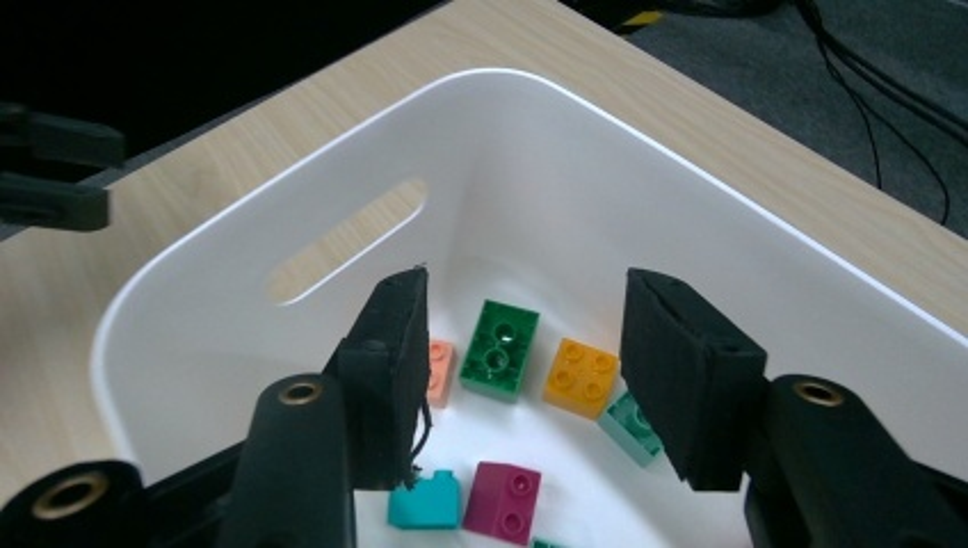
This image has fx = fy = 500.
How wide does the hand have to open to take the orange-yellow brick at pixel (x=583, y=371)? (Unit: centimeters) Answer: Looks like 3.2cm.
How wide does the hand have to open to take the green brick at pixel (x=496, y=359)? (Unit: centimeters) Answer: Looks like 3.0cm.
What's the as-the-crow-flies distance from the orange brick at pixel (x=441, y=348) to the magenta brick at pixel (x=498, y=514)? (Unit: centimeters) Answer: 8.6cm or so.
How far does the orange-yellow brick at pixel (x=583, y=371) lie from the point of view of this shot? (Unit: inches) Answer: The camera is 10.1in from the orange-yellow brick at pixel (x=583, y=371).
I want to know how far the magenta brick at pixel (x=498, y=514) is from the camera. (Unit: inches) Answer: It's roughly 8.5in from the lens.
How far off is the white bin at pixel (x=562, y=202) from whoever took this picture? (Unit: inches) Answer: Close to 9.0in.
